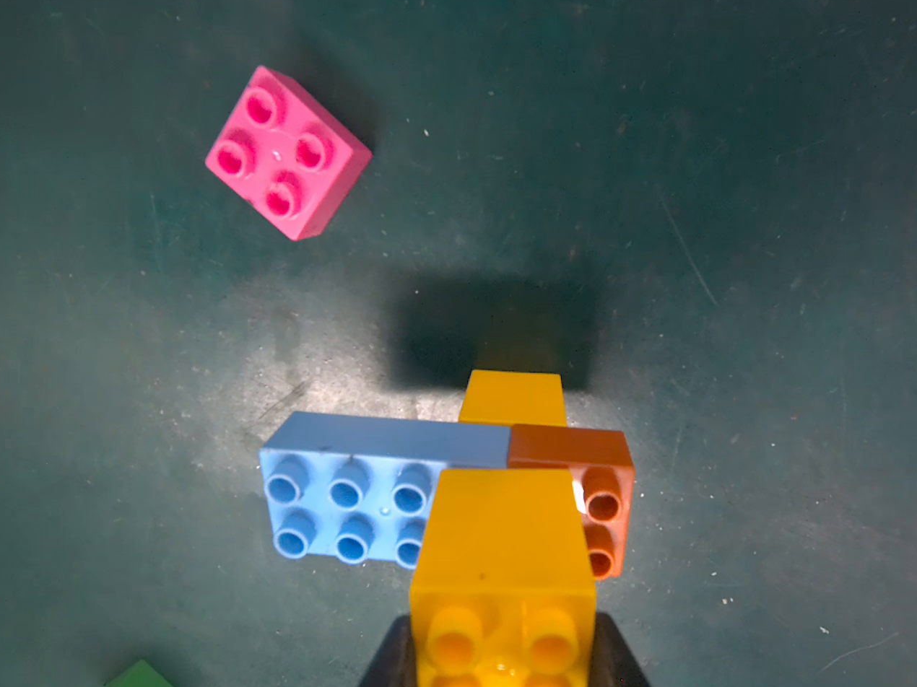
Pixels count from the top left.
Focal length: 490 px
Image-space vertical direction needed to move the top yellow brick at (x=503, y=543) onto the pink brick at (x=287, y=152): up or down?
Up
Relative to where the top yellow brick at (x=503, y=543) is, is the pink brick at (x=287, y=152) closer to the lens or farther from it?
Farther
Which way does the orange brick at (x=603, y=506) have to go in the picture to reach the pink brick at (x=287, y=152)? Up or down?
Up
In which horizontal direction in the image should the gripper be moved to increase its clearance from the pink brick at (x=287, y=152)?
Right
